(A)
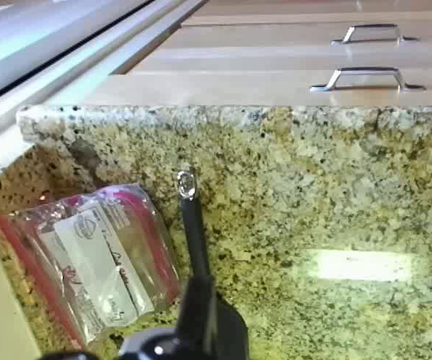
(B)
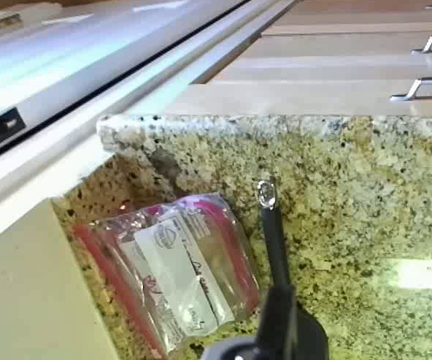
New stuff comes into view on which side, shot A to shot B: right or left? left
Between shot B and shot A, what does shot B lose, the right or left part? right
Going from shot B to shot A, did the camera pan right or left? right
